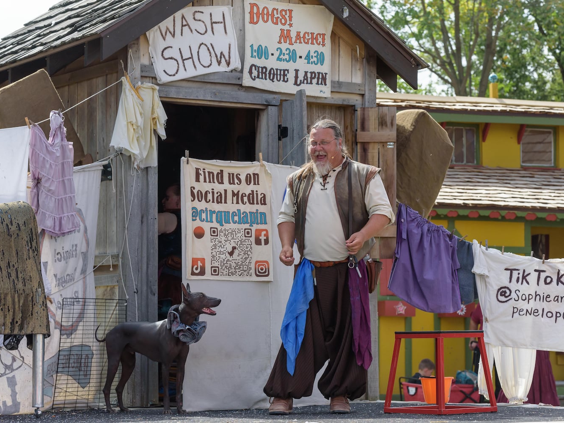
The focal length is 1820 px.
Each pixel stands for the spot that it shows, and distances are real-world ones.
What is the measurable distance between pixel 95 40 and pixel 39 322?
3.80m

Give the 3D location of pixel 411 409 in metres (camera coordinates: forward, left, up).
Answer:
(13.58, -0.97, -1.48)

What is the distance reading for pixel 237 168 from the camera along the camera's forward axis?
1614 centimetres

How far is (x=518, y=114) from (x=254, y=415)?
21498mm

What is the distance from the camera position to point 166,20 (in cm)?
1619

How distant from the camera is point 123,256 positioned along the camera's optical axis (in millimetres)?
15669

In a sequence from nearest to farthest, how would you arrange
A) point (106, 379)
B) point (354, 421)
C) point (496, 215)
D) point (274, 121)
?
1. point (354, 421)
2. point (106, 379)
3. point (274, 121)
4. point (496, 215)

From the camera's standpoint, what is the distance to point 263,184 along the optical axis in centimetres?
1630

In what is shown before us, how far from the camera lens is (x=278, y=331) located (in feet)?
52.4

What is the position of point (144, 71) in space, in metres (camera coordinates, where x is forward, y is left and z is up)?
(15.88, 1.20, 1.22)

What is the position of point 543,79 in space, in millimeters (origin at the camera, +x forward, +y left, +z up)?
(62166, -8947, 4524)

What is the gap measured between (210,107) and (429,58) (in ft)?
124

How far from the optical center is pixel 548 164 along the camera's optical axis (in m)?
35.7

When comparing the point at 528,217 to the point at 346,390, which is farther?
the point at 528,217

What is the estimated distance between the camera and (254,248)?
1609 cm

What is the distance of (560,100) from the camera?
59753 millimetres

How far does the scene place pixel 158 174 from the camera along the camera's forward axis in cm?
2156

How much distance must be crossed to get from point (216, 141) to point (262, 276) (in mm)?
6040

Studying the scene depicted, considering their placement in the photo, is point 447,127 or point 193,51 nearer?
point 193,51

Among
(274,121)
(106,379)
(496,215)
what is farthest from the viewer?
(496,215)

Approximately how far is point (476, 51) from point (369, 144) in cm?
4427

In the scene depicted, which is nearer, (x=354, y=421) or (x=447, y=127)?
(x=354, y=421)

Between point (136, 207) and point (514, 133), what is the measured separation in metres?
20.6
